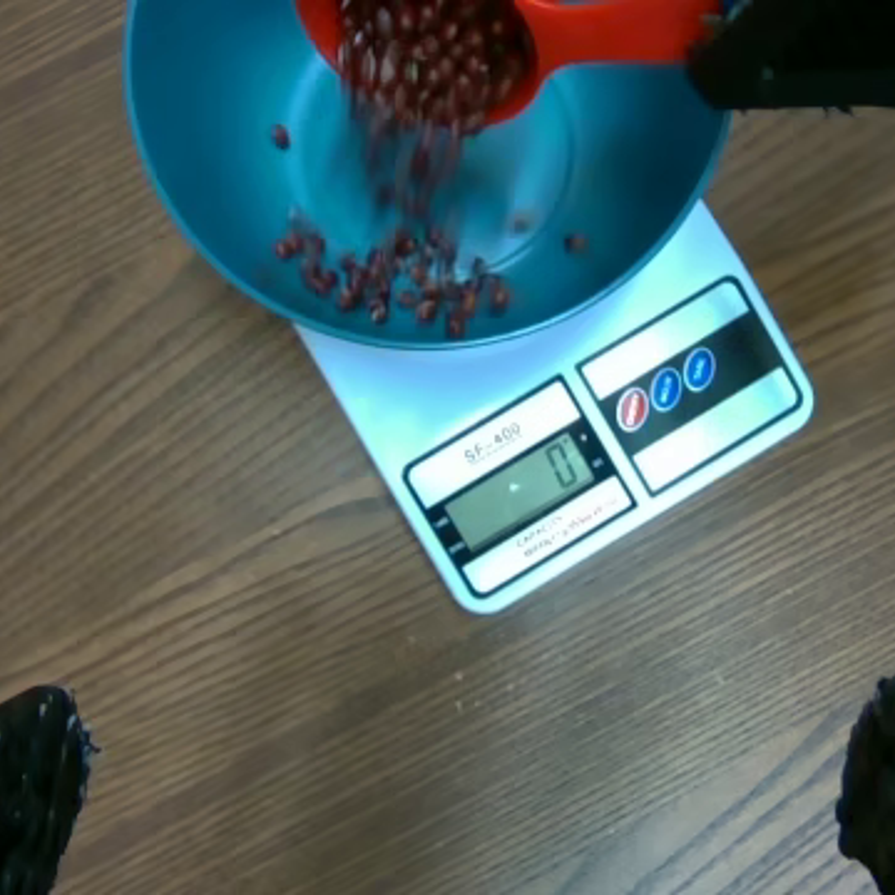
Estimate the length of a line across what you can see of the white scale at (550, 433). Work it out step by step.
True span ≈ 15.1 cm
Edges: (386, 479), (746, 273)
Span in the image = √((746 − 386)² + (479 − 273)²) = 415 px
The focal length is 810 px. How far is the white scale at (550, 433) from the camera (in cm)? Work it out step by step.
Distance from the camera = focal length × true span / span in the image = 810 × 15.1 / 415 = 29.5 cm
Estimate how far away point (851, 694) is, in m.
0.302
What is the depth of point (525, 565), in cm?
29.2
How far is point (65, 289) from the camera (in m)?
0.317
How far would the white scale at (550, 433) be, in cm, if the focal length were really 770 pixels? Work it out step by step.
Distance from the camera = focal length × true span / span in the image = 770 × 15.1 / 415 = 28.0 cm
